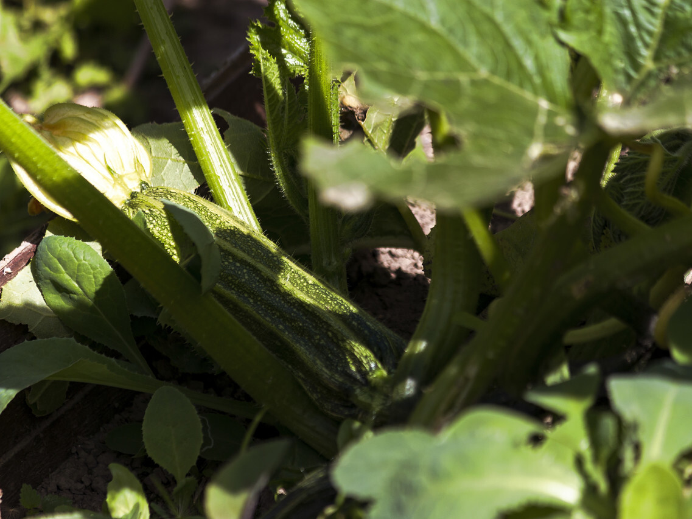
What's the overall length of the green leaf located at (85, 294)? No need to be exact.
~9 cm

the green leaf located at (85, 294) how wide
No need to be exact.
~4 cm

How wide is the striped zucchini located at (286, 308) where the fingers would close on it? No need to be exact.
~5 cm

